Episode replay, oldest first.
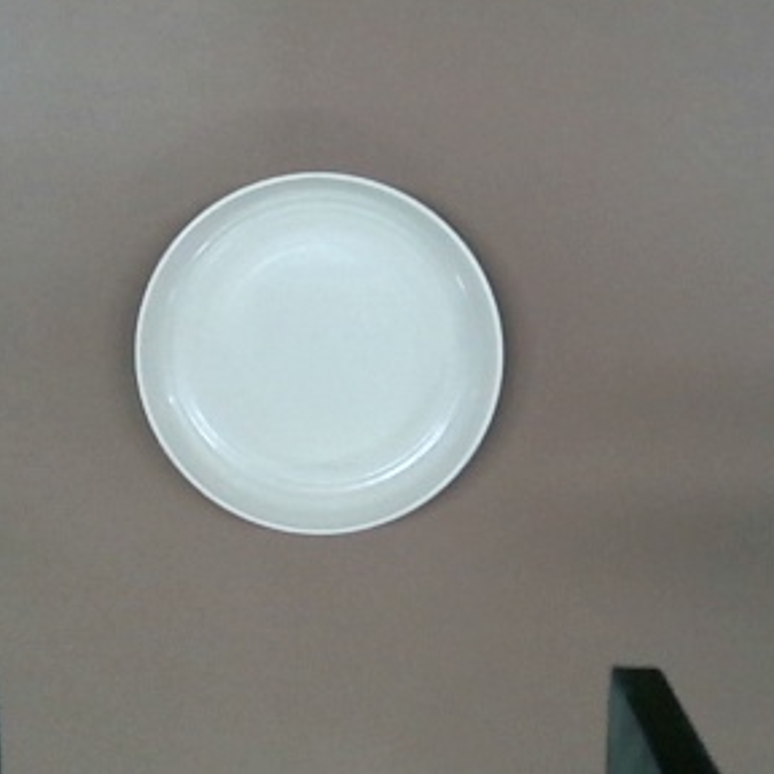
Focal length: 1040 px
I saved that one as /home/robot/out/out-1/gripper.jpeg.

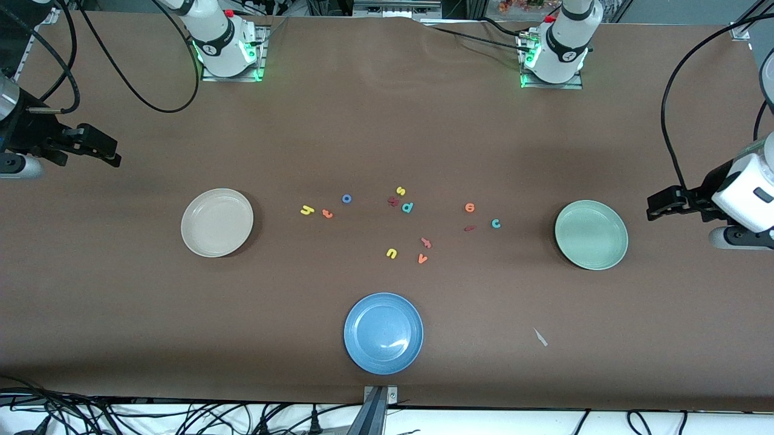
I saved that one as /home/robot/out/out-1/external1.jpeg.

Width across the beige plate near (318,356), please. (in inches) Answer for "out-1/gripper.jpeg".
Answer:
7.9 in.
